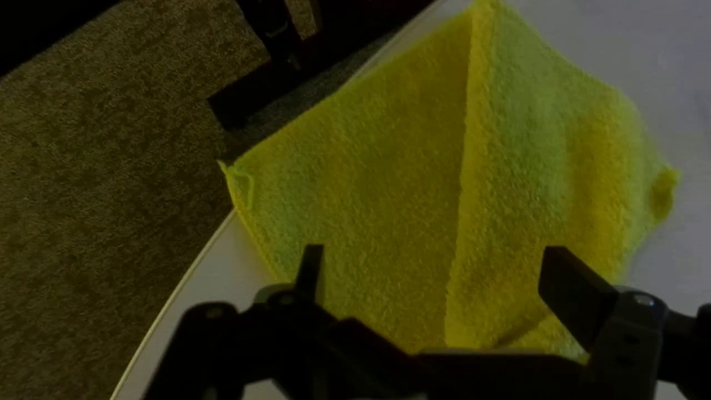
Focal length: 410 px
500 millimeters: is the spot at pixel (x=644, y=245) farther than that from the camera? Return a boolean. False
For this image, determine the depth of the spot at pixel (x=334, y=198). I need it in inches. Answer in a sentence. Seen from the camera, the spot at pixel (x=334, y=198) lies at a depth of 8.1 inches.
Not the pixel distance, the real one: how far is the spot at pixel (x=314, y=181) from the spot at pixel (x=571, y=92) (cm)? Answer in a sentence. In the real scene, the spot at pixel (x=314, y=181) and the spot at pixel (x=571, y=92) are separated by 13.6 centimeters, point to point.
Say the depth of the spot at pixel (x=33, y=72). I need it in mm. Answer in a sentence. The depth of the spot at pixel (x=33, y=72) is 938 millimeters.
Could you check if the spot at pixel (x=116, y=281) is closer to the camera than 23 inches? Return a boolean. False
